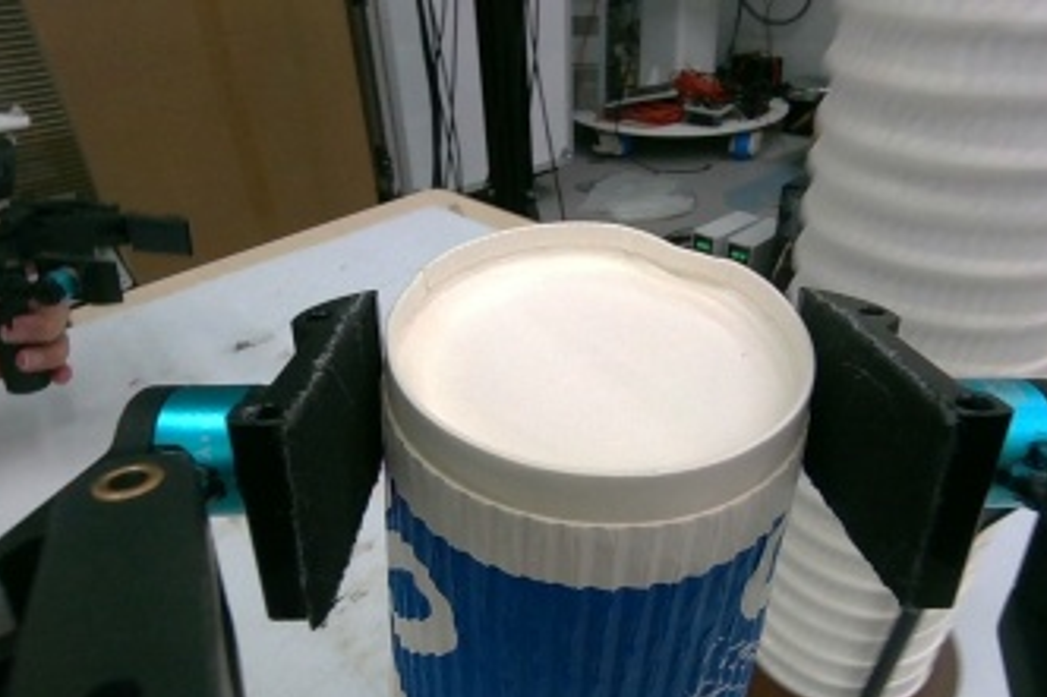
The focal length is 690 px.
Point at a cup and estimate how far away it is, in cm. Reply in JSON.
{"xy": [597, 521], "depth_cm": 7.6}
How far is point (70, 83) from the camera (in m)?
1.579
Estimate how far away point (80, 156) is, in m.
1.733
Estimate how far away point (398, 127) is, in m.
2.088
